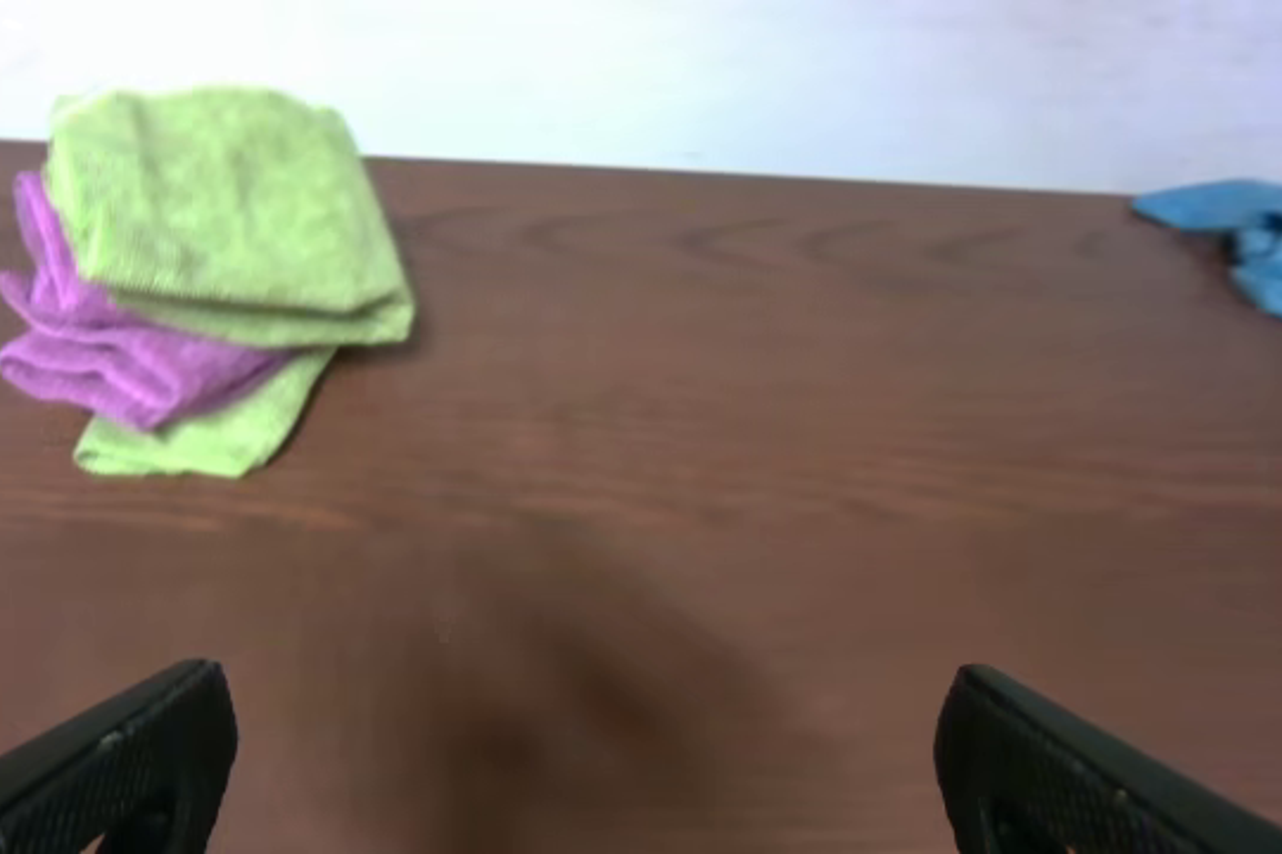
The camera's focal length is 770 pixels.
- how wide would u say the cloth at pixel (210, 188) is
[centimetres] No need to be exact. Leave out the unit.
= 14
